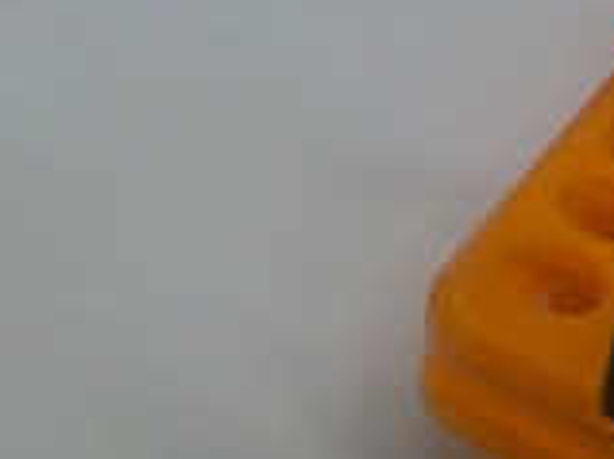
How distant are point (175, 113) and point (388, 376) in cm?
12.2

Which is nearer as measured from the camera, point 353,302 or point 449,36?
point 353,302

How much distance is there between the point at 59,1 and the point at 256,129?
0.120 metres

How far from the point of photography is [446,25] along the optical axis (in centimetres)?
31.4

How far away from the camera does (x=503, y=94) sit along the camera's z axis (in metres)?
0.286

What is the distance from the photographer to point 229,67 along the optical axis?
301mm

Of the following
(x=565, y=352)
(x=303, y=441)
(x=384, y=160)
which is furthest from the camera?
(x=384, y=160)

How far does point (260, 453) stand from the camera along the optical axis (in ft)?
0.635

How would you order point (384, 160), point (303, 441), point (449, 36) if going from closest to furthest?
1. point (303, 441)
2. point (384, 160)
3. point (449, 36)

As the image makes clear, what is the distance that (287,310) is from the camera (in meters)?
0.223

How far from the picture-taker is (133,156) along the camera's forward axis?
0.267m

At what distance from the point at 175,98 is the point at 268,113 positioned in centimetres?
3.3

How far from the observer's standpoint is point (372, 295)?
22.7cm

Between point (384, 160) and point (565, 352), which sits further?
point (384, 160)

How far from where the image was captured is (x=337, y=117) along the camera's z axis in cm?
28.0

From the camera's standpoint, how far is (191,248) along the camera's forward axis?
0.784 feet

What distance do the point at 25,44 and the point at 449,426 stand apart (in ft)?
0.729

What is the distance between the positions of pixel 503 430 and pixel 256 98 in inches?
5.94

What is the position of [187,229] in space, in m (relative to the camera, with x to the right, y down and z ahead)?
(-0.035, 0.000, 0.244)

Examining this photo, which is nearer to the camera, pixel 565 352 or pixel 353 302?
pixel 565 352

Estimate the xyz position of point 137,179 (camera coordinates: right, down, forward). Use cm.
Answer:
(-5.3, -1.6, 25.9)

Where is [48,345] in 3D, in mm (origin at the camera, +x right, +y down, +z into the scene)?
(-68, 31, 214)

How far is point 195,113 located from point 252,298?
0.084 meters
